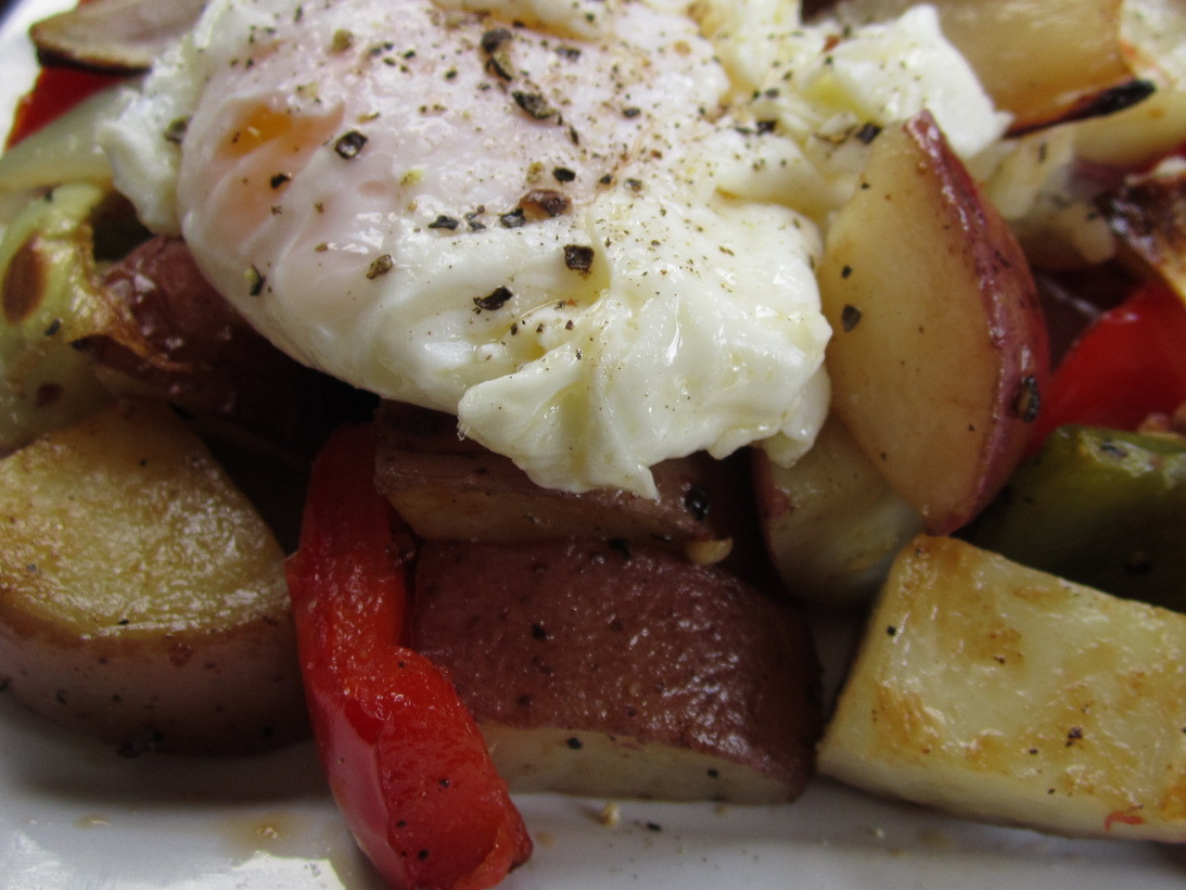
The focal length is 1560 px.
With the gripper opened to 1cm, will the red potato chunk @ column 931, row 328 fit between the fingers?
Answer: nope
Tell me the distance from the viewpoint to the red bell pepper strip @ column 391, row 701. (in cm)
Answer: 13.5cm
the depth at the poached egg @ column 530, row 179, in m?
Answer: 0.151m
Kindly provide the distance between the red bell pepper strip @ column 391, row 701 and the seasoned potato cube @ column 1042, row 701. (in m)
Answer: 0.058m
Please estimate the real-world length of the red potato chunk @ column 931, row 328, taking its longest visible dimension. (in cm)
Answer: 3.8cm
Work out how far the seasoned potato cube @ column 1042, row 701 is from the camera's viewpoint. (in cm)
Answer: 14.1cm
